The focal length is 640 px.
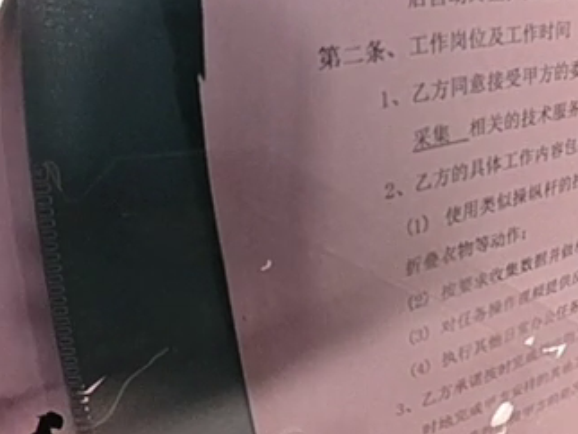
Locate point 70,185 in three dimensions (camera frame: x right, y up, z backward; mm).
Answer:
(-40, 5, -112)

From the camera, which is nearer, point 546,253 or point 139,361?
point 139,361

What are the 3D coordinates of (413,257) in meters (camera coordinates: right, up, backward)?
(0.028, -0.009, -0.140)

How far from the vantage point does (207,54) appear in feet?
0.368

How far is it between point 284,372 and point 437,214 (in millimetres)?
48

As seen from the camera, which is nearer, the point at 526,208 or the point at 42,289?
the point at 42,289

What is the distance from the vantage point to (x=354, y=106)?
125 mm

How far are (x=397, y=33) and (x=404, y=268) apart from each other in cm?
5.1

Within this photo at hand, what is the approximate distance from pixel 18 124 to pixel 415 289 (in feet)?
0.300

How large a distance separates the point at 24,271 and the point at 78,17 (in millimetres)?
49

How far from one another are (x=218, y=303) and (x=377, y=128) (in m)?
0.048

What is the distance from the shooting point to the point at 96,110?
0.359 ft

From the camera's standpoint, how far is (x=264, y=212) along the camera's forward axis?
4.93 inches

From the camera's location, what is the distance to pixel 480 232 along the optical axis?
0.472 ft

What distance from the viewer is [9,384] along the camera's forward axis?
12.1cm

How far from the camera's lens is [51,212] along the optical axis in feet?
0.370

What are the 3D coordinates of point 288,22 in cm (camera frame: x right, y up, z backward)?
(0.0, 3.6, -11.5)

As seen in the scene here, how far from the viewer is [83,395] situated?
0.125 meters

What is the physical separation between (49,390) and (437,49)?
0.108m

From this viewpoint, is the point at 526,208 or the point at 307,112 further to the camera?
the point at 526,208

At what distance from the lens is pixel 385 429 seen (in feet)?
0.495
